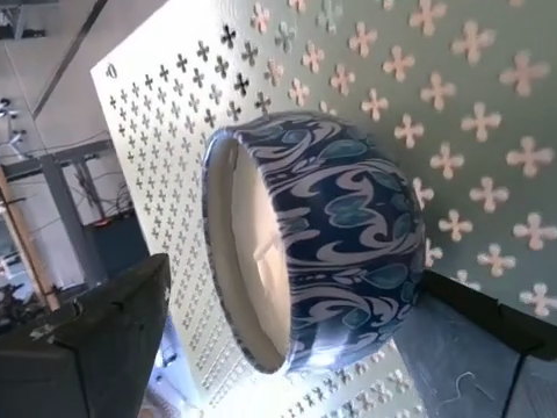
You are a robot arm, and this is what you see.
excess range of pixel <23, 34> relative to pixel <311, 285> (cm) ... 308.9
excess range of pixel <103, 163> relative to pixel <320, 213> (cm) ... 310.3
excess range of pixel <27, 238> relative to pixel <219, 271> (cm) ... 252.9
